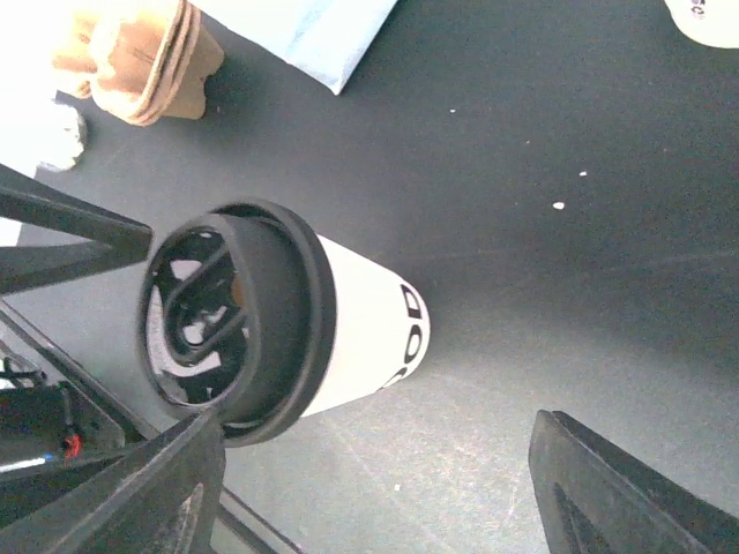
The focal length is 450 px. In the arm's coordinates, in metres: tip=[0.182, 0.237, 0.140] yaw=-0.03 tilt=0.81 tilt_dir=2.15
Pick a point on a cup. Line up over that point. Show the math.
Cup: pixel (270, 326)
Spot straight below the gripper: (527, 393)
Offset right in the image ≈ -0.045 m
Offset up in the image ≈ 0.026 m
Image right, in the arm's axes = (cos(yaw), sin(yaw)) = (cos(-0.03), sin(-0.03)) = (1.000, -0.030)
Image up, in the arm's axes = (-sin(yaw), cos(yaw)) = (0.030, 1.000)
Move = offset right × image right + offset up × image up = -0.045 × (1.000, -0.030) + 0.026 × (0.030, 1.000) = (-0.044, 0.027) m
Target = tip + move = (0.182, 0.237) + (-0.044, 0.027) = (0.138, 0.264) m
Length of the move = √((-0.044)² + 0.027²) = 0.052 m
Lined up before the move (within 0.02 m)? 0.052 ≥ 0.02, so no
